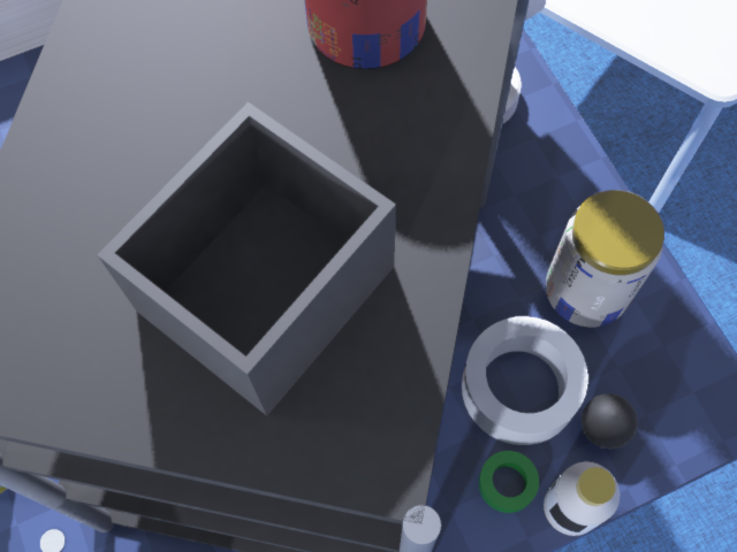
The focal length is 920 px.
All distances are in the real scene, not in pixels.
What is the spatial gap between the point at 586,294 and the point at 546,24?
4.602ft

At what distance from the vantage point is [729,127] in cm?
199.7

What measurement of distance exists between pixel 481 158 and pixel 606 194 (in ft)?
1.04

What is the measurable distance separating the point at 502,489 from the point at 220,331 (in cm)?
45.5

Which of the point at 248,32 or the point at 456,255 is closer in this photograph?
the point at 456,255

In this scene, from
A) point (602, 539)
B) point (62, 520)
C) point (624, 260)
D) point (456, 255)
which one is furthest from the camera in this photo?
point (602, 539)

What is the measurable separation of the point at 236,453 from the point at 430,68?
0.852ft

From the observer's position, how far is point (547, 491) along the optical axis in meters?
0.86

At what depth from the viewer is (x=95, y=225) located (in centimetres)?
52.9

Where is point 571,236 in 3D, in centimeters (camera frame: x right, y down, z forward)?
(18.2, -3.6, 82.7)

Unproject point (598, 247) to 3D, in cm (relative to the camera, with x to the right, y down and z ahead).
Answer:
(20.0, -2.5, 80.5)

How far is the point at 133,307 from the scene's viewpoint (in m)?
0.51

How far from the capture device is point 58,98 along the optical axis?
1.847ft

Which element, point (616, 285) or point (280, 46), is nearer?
point (280, 46)

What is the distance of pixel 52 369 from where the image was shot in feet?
1.63

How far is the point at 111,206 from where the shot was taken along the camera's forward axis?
53.4 centimetres

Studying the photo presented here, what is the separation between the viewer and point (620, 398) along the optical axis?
856 millimetres
